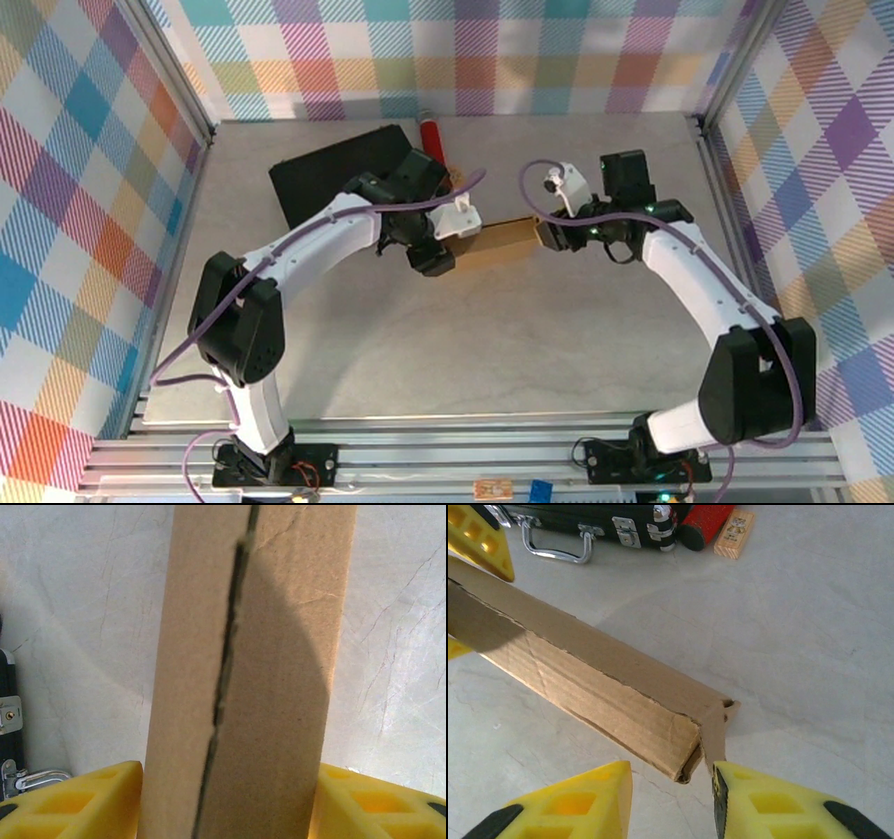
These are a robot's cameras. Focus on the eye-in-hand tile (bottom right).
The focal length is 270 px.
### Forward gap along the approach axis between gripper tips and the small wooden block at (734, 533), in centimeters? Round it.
29

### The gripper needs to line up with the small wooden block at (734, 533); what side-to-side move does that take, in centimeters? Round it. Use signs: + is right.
8

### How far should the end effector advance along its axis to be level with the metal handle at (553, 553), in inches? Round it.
13

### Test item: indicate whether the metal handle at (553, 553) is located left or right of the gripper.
left

